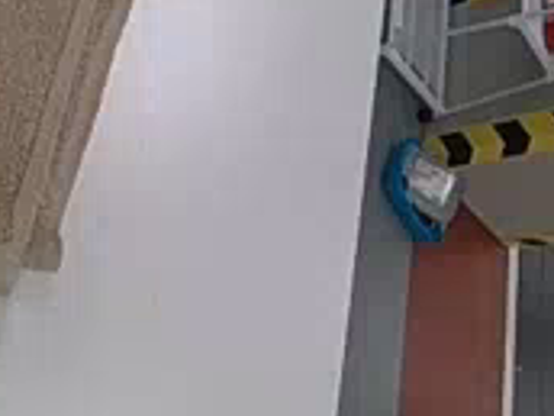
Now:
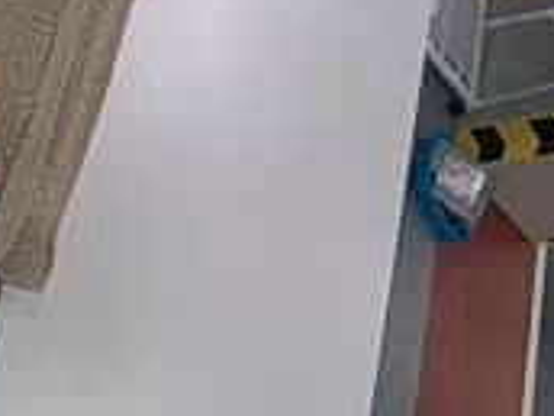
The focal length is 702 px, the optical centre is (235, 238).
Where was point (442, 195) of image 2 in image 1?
[415, 197]
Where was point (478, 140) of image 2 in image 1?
[446, 145]
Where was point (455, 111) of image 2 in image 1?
[424, 118]
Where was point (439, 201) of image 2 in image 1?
[412, 203]
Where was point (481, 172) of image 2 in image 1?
[451, 175]
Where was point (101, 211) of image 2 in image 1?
[129, 125]
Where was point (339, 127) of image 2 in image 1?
[311, 81]
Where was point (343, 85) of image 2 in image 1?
[312, 47]
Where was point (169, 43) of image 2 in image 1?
[174, 2]
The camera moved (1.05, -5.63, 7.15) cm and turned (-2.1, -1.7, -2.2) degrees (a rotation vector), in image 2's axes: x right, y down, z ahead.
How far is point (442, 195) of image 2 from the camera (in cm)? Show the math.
In image 1: (415, 197)
Lens distortion: small
Corrected for the turn = (415, 197) rotated by (2.1, 1.7, 2.2) degrees = (440, 178)
Disparity in y = 178 - 195 = -17 px
Pixels from centre = 178 - 238 = -60 px
Depth = (focal length · move down - pixels from centre · move ahead) / disparity = (702 · (-5.63) - (-60) · 7.15) / (-17) = (-3952.26 - (-429)) / (-17) = -3523.26 / (-17) = 207.3 cm
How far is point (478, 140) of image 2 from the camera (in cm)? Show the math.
In image 1: (446, 145)
Lens distortion: small
Corrected for the turn = (446, 145) rotated by (2.1, 1.7, 2.2) degrees = (474, 126)
Disparity in y = 126 - 140 = -14 px
Pixels from centre = 126 - 238 = -112 px
Depth = (focal length · move down - pixels from centre · move ahead) / disparity = (702 · (-5.63) - (-112) · 7.15) / (-14) = (-3952.26 - (-800.8)) / (-14) = -3151.46 / (-14) = 225.1 cm
